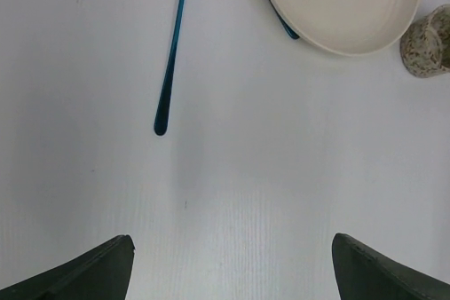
Is the statement 'the cup is to the left of the gripper, as the camera sees it' false or true? Format: JSON
=> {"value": "false"}
Would at least one of these be false in the camera view: 'the cup is left of the gripper', 'the gripper is right of the cup'? Format: JSON
=> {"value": "yes"}
